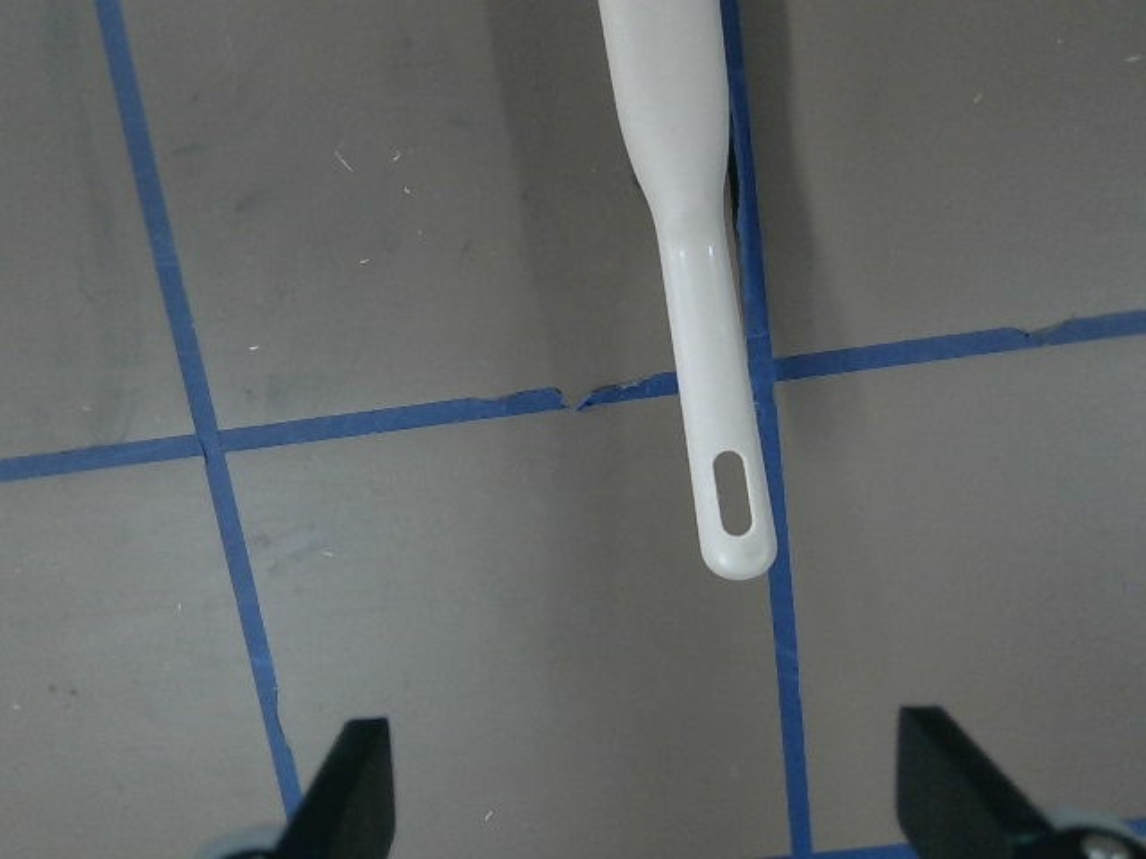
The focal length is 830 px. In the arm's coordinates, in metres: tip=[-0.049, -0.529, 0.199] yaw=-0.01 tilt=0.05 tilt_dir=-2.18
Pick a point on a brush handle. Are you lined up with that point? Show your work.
Brush handle: at (663, 43)
Going straight down, the gripper lands at: (621, 497)
Gap right in the image ≈ 0.016 m
Gap up in the image ≈ 0.165 m
Image right, in the arm's axes = (cos(yaw), sin(yaw)) = (cos(-0.01), sin(-0.01)) = (1.000, -0.010)
Image up, in the arm's axes = (-sin(yaw), cos(yaw)) = (0.010, 1.000)
Move = gap right × image right + gap up × image up = 0.016 × (1.000, -0.010) + 0.165 × (0.010, 1.000) = (0.018, 0.165) m
New position = tip + move = (-0.049, -0.529) + (0.018, 0.165) = (-0.031, -0.364) m
Distance to move = √(0.018² + 0.165²) = 0.166 m
Lined up (within 0.02 m)? 0.166 ≥ 0.02, so no
